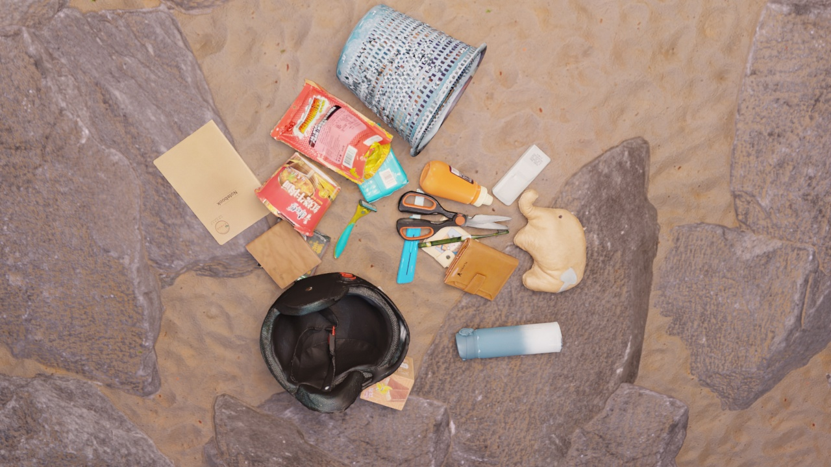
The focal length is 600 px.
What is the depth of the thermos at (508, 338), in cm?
126.1
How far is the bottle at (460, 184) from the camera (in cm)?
115.9
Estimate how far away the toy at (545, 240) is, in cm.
118.5
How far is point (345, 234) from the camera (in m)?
1.180
